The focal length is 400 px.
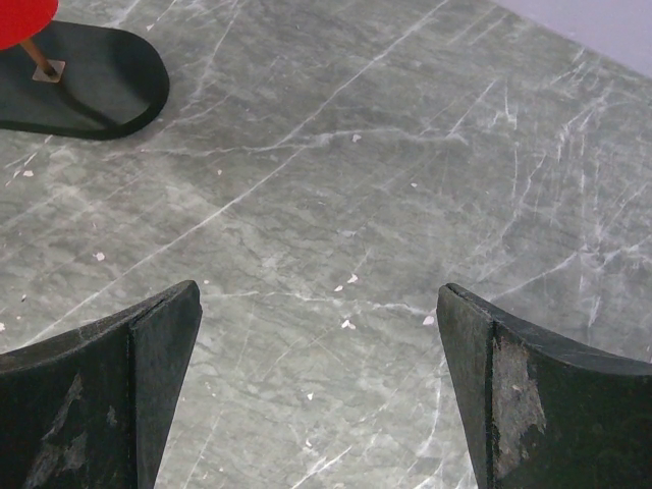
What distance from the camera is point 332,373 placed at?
1.119ft

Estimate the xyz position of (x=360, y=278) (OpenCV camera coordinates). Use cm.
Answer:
(2.4, 3.4, 36.8)

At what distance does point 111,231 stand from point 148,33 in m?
0.23

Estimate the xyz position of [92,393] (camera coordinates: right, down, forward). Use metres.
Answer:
(-0.049, 0.031, 0.080)

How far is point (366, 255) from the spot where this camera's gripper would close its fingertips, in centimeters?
22.8

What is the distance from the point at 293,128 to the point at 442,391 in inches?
11.27

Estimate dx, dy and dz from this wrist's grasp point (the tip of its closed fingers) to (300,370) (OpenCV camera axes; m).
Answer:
(-0.026, 0.092, 0.191)

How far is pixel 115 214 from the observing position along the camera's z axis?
0.37m

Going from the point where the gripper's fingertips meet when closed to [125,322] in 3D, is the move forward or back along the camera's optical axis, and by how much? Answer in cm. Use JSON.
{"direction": "back", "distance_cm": 5.1}

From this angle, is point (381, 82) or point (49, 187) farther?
point (381, 82)

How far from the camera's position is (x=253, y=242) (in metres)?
0.37

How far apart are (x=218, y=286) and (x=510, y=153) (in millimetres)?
324

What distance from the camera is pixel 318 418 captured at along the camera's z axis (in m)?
0.33

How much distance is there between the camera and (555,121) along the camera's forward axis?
0.44 meters

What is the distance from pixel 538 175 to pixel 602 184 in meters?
0.07

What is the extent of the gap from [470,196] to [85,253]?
36.7 centimetres

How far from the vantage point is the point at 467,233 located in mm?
389

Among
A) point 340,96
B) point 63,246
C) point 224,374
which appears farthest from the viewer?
point 340,96

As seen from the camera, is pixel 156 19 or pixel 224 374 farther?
pixel 156 19

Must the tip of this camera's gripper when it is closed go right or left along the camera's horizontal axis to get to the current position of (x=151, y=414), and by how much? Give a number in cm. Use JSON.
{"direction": "left", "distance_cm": 4.6}

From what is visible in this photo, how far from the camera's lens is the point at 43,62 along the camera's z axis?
373 millimetres

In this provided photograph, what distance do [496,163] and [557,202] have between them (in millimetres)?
73

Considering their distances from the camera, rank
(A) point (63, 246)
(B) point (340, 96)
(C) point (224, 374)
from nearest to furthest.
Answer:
(C) point (224, 374), (A) point (63, 246), (B) point (340, 96)

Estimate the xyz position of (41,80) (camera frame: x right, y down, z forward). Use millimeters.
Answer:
(-283, -155, 383)

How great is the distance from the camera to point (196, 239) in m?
0.37

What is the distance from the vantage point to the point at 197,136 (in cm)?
39.8

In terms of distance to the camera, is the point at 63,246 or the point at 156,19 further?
the point at 156,19
